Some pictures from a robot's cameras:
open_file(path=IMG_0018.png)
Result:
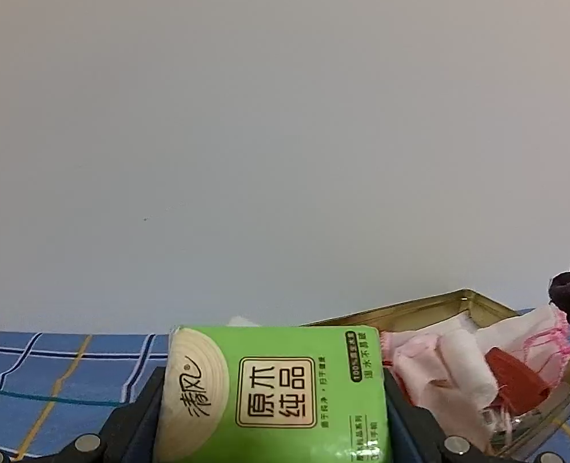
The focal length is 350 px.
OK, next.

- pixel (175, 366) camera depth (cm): 9.9
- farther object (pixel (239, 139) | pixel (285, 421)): pixel (239, 139)
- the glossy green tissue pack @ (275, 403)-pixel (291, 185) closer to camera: glossy green tissue pack @ (275, 403)
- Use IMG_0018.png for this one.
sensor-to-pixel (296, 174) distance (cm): 36.9
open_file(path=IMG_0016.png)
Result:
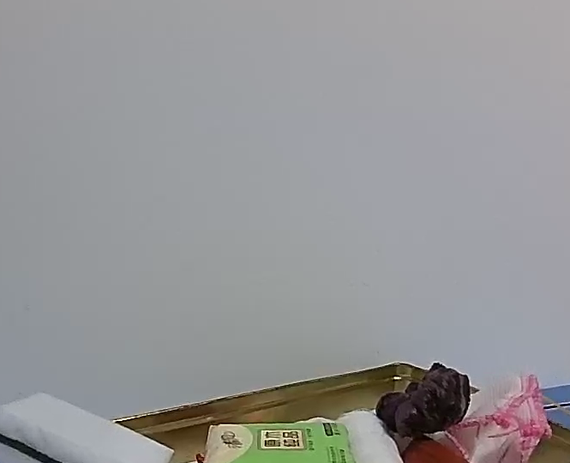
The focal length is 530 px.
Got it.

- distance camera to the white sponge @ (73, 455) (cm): 23.8
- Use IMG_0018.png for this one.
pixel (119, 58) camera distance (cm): 31.2
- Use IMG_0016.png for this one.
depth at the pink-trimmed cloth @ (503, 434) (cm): 27.1
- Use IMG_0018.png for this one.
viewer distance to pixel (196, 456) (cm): 8.0
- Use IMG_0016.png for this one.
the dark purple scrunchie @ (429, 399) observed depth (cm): 28.8
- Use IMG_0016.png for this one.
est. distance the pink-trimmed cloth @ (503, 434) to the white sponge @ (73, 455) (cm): 24.3
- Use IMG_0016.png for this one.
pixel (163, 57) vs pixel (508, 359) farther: pixel (508, 359)
